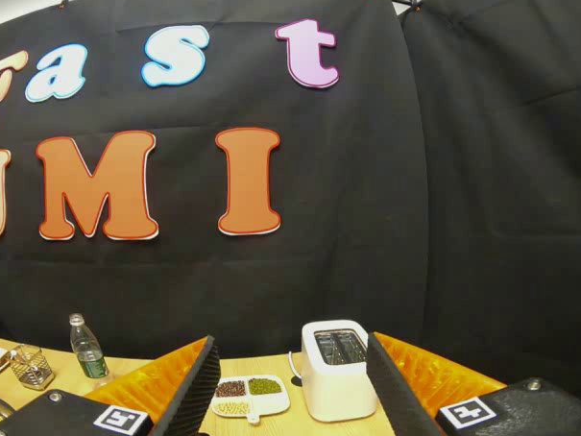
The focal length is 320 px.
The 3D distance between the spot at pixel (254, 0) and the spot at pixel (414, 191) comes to 0.88 m.
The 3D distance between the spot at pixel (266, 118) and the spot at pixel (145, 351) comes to 0.81 m.
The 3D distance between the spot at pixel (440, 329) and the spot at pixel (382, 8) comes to 1.29 m.
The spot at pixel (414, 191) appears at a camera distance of 0.85 m.
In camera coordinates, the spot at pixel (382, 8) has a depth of 0.87 m.
